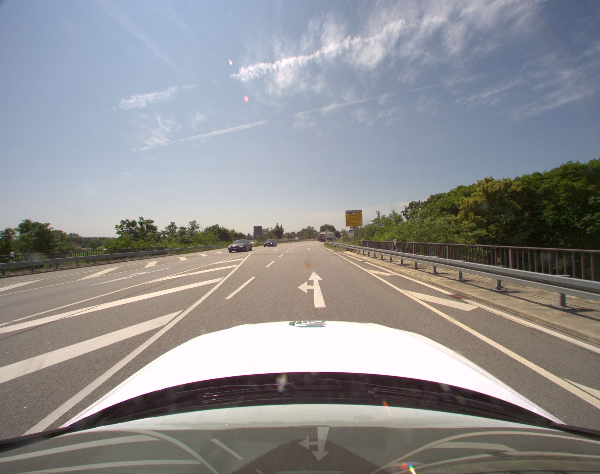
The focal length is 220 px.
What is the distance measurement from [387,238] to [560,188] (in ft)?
62.0

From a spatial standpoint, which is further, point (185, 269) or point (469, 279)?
point (185, 269)

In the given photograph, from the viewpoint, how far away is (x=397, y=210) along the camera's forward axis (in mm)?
31463

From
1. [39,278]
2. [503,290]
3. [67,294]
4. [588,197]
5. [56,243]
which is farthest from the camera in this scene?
[56,243]

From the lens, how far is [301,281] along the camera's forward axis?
7.65m

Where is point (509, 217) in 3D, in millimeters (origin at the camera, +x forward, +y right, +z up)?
(25640, 23433, 2046)

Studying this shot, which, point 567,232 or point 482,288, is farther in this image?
point 567,232

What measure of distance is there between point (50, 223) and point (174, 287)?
46.7 meters

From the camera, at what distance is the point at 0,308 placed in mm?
5462

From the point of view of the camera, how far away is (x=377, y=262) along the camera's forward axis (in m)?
12.2

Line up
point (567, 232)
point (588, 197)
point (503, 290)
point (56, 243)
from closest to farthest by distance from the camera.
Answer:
1. point (503, 290)
2. point (588, 197)
3. point (567, 232)
4. point (56, 243)

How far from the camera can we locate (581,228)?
22.4 metres

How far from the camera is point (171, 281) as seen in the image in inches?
319

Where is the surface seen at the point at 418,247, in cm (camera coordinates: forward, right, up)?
(1115, 567, -59)

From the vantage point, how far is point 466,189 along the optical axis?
117 feet

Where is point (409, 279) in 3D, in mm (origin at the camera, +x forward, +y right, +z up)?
(7790, 3639, -1495)

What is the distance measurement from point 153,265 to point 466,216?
35.3 m

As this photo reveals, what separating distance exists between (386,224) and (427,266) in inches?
815

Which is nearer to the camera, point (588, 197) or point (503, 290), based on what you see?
point (503, 290)

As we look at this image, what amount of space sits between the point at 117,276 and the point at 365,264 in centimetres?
1187

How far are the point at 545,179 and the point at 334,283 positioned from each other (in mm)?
34738

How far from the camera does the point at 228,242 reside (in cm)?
6334

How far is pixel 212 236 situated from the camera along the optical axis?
4525 cm
